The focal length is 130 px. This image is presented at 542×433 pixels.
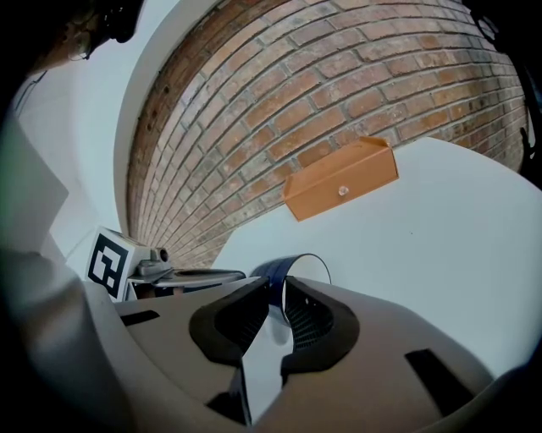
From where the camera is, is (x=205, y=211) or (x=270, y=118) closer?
(x=270, y=118)

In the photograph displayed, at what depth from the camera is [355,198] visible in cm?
23.7

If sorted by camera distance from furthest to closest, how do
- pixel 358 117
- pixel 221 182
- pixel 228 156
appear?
pixel 221 182, pixel 228 156, pixel 358 117

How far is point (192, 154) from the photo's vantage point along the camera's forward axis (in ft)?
1.331

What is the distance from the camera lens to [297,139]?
0.322 meters

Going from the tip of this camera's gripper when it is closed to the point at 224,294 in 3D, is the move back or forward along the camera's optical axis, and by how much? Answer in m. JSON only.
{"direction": "back", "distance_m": 0.035}

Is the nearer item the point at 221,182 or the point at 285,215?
the point at 285,215

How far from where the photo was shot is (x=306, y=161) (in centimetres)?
35.1

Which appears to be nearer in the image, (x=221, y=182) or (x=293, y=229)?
(x=293, y=229)

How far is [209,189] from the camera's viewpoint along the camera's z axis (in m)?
0.485

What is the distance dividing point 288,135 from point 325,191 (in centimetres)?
19.8

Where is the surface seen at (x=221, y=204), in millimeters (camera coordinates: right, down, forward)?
(-226, -45, 515)

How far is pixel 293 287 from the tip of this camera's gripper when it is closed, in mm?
29

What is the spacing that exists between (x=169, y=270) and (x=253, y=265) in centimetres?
18.3

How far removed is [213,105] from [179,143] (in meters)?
0.209

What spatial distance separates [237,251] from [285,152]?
0.338 m

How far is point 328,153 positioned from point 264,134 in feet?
0.616

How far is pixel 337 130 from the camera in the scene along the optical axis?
283 millimetres

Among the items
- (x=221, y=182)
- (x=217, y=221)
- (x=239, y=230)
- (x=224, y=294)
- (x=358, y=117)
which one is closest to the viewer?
(x=224, y=294)

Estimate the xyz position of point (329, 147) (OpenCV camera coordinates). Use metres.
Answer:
(0.148, -0.186, 0.314)

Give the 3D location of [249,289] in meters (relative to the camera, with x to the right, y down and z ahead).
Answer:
(-0.018, 0.052, 0.081)

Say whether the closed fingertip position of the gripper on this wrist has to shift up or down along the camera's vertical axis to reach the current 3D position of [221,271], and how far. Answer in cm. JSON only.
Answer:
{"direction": "down", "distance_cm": 2.1}

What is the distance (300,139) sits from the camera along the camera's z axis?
0.320 metres

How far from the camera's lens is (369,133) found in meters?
0.261

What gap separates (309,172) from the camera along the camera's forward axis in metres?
0.316

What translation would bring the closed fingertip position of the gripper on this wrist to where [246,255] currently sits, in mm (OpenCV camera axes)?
(-71, 60, 233)

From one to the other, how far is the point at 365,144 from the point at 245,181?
37.1 centimetres
